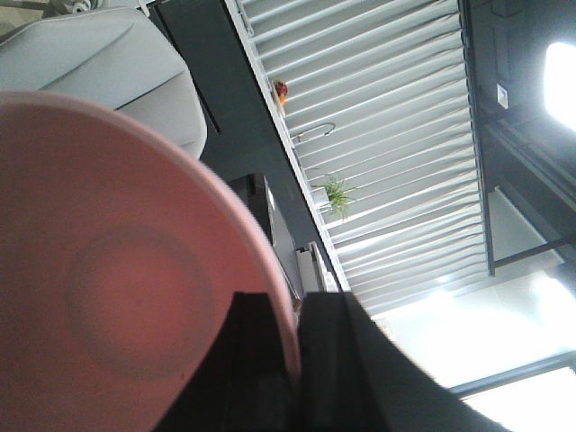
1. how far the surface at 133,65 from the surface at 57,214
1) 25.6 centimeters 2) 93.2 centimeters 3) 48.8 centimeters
2
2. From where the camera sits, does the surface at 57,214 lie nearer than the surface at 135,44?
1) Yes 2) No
1
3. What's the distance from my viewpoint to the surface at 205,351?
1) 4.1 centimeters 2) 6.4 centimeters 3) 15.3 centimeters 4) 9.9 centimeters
3
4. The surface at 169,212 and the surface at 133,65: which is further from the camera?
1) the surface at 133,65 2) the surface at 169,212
1
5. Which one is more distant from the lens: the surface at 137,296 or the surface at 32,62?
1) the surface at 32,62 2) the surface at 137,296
1
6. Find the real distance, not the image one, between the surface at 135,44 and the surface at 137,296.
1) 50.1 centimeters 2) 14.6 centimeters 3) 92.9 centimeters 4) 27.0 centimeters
3
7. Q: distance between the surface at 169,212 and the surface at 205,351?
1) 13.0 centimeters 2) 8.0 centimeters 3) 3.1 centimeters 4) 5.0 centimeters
4
